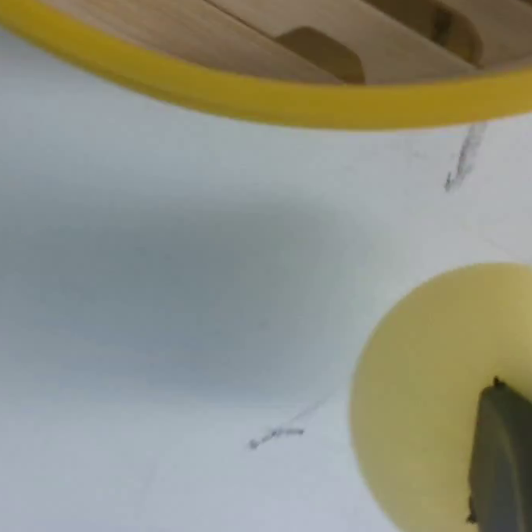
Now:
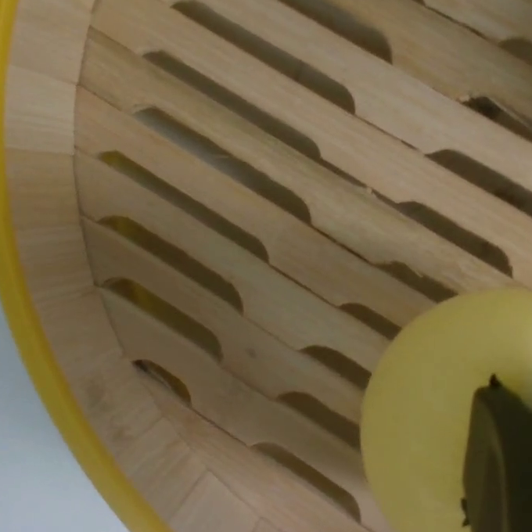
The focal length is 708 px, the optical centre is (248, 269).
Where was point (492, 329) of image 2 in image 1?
moved
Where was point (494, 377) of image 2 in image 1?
on the gripper
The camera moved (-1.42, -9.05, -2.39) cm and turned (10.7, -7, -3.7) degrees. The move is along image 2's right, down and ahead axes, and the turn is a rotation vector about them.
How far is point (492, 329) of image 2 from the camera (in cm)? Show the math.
Same point in image 1: it moved, so can't triangulate
Depth by eye ~ 11.8 cm
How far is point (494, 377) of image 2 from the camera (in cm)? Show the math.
Same point in image 1: it moves with the camera, so can't triangulate
Depth by eye ~ 11.3 cm
